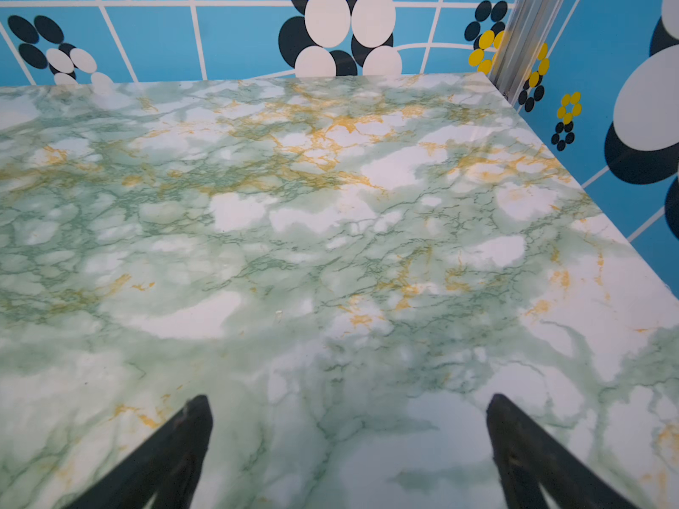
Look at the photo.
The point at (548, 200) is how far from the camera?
0.249 meters
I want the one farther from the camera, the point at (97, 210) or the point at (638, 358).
The point at (97, 210)
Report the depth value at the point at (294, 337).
0.173 meters
